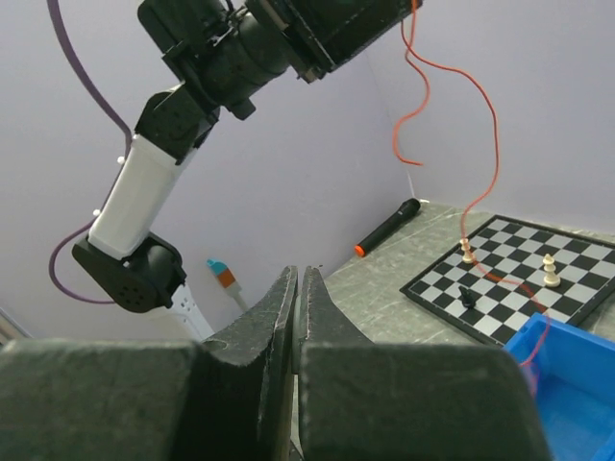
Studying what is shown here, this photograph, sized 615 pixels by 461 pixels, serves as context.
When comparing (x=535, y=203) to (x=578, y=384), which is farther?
(x=535, y=203)

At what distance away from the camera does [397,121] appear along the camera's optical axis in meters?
1.064

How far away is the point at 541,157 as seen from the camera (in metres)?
0.769

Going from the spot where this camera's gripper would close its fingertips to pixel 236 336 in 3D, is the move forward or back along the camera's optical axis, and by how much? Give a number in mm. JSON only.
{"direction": "back", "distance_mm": 69}

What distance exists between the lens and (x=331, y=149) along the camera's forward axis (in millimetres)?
1010

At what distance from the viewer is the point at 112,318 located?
0.808 m

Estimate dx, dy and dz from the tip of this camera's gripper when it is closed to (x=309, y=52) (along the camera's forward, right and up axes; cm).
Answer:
(15.6, 0.1, 16.2)

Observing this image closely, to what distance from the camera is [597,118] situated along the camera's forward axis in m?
0.645

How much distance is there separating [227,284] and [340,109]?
53.8cm

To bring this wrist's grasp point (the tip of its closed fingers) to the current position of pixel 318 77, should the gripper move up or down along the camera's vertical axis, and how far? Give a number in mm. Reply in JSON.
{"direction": "up", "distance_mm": 143}

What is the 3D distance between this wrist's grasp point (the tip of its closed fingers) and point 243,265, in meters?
0.813

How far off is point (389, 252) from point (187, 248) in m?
0.511

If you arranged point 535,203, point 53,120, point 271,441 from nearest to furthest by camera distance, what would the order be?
point 271,441 < point 53,120 < point 535,203

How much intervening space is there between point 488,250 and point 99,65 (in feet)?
2.869

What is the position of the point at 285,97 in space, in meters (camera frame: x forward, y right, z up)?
(0.919, -0.071, 0.322)

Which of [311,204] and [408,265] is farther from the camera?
[311,204]

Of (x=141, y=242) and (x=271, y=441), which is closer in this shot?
(x=271, y=441)

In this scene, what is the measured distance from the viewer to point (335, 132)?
1007mm

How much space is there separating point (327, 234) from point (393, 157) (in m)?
0.314

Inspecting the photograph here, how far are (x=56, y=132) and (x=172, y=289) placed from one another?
427 mm

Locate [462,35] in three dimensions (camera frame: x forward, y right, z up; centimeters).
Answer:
(76.0, 30.0, 39.5)

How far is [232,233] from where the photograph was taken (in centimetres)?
91.1

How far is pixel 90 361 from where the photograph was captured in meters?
0.033

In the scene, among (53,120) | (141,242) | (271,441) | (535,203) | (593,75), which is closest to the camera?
(271,441)

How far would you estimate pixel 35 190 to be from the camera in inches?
27.55

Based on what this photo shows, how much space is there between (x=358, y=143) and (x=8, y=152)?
0.780 metres

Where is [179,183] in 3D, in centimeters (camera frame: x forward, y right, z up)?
(82.9, -29.9, 10.0)
